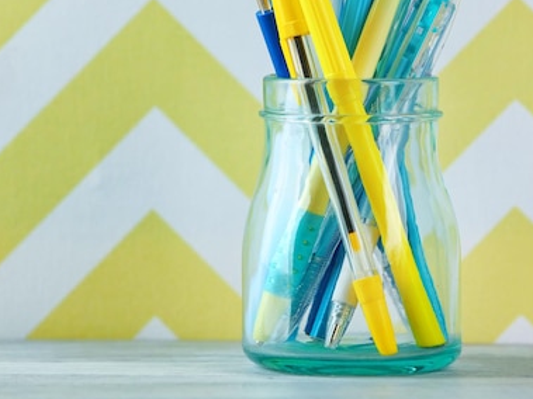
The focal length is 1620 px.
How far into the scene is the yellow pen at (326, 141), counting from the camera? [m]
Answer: Along the camera's viewing axis, the yellow pen at (326, 141) is 0.533 m out.
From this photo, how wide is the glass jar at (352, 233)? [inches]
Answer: The width of the glass jar at (352, 233) is 2.8 in.
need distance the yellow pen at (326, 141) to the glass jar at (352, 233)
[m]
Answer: The vector from the yellow pen at (326, 141) to the glass jar at (352, 233) has a length of 0.032 m.
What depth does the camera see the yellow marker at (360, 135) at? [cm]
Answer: From where the picture was taken, the yellow marker at (360, 135) is about 53.3 cm away.
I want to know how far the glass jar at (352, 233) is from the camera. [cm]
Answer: From the lens, the glass jar at (352, 233) is about 52.7 cm away.
